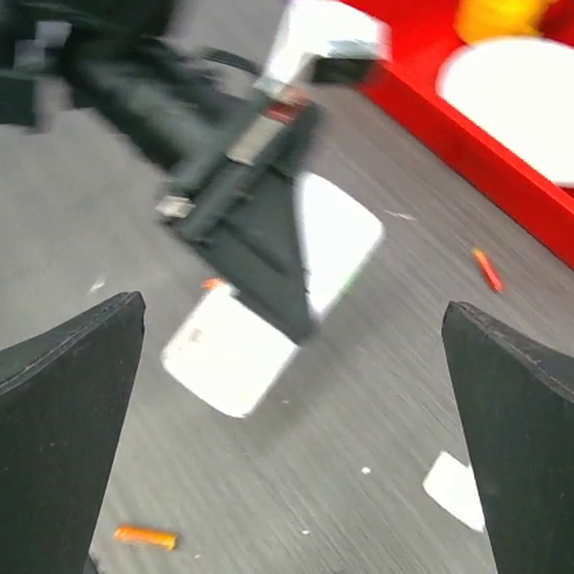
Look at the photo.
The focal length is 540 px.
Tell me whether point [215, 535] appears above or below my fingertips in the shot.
Below.
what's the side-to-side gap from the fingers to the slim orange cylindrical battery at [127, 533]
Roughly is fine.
Left by 5 in.
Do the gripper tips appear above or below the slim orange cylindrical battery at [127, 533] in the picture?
Above.
